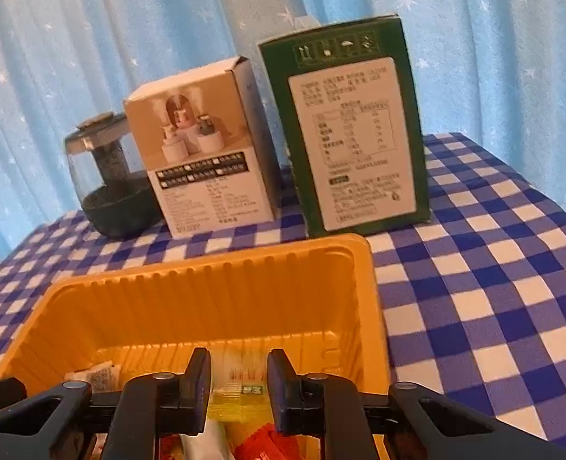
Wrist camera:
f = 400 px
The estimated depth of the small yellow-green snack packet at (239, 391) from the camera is 264 mm.
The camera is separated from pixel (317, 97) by 335 mm.
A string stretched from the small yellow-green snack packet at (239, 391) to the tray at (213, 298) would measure 73 mm.
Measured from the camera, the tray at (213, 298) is 298 mm away.
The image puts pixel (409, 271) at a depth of 338 mm.
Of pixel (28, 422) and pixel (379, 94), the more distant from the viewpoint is pixel (379, 94).
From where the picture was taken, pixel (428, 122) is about 631 mm away.
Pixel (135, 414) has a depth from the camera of 72 mm.
